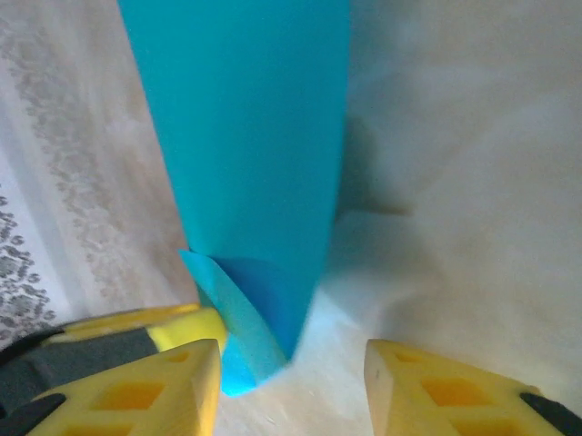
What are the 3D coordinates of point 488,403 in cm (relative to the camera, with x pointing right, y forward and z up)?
(3.5, 6.2, -3.2)

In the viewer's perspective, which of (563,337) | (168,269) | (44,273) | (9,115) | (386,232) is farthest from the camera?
(44,273)

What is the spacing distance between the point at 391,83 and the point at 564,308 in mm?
52

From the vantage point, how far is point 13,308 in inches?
19.72

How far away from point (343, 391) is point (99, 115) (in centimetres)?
19.4

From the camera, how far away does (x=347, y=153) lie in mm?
84

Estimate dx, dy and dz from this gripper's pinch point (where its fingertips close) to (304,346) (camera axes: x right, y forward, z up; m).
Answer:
(0.004, 0.032, -0.009)

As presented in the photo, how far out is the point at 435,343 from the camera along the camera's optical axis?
0.08 m

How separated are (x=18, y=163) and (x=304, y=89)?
597 mm

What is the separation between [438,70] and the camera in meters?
0.06

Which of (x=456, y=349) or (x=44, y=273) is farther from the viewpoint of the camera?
(x=44, y=273)

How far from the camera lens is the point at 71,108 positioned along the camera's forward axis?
24.1cm

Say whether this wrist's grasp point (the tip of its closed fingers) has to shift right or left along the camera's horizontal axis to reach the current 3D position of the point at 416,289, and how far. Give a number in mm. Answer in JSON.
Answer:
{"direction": "right", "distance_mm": 28}

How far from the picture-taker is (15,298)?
503 millimetres

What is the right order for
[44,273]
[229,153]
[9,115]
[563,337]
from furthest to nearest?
1. [44,273]
2. [9,115]
3. [229,153]
4. [563,337]

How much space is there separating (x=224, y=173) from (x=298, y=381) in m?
0.08

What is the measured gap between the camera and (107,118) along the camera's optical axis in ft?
0.64

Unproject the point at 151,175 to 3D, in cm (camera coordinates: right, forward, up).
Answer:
(-6.9, 17.6, 2.3)

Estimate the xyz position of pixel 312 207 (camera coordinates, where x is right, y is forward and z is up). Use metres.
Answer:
(0.006, 0.096, 0.004)

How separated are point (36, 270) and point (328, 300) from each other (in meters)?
0.57

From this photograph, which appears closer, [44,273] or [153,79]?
[153,79]

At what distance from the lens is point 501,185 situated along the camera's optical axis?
62 mm

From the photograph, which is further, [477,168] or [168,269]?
[168,269]

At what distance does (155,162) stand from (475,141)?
0.465 feet

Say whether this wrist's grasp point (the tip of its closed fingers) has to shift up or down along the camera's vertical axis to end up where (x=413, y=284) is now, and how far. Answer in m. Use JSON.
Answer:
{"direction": "up", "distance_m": 0.021}

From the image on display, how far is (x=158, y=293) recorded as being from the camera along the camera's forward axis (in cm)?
23.1

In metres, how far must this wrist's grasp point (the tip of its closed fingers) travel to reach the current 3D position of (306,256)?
0.03
